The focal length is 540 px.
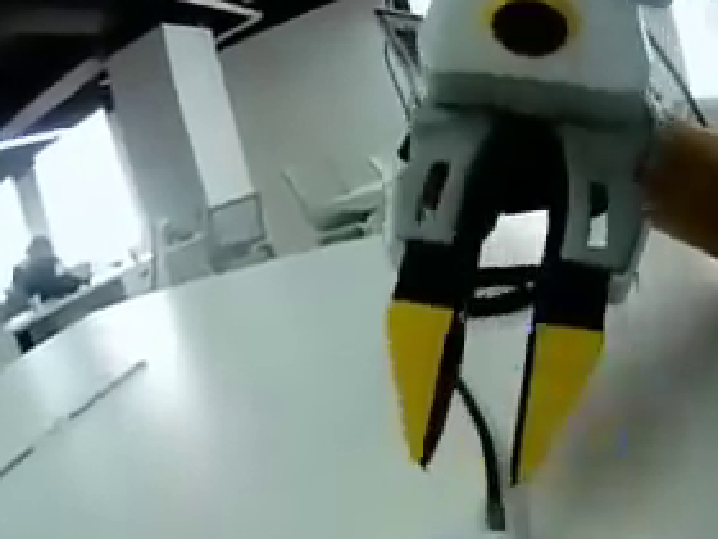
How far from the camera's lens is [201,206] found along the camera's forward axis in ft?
13.985

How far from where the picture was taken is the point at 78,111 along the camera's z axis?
5.237 meters

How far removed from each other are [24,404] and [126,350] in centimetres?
15.0

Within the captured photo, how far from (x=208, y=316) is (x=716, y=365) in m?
0.565

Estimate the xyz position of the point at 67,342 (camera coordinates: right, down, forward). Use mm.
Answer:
(-539, 108, 890)

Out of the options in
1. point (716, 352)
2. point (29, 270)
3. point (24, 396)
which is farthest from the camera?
point (29, 270)

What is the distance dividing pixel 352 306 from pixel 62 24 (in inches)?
160.65

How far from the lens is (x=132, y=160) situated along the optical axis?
4446 mm

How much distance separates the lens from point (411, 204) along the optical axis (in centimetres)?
18.3

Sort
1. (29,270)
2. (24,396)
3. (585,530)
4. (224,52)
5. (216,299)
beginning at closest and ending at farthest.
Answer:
(585,530) < (24,396) < (216,299) < (29,270) < (224,52)

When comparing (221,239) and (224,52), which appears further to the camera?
(224,52)

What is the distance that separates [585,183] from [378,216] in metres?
2.435

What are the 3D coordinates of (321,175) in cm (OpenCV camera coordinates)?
(-20.8, -51.2, 293.0)

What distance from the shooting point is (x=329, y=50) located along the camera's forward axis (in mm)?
4934

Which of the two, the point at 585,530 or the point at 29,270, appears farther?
the point at 29,270

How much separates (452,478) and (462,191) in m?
0.107

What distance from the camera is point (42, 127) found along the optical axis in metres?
5.237

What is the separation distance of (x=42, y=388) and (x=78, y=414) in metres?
0.213

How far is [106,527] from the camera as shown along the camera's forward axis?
231mm

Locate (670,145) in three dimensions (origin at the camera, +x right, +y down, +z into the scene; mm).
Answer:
(178, -81, 277)

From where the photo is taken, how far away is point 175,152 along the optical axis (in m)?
4.240

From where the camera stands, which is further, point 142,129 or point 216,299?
point 142,129

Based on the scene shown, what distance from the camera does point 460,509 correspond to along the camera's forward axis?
0.569ft
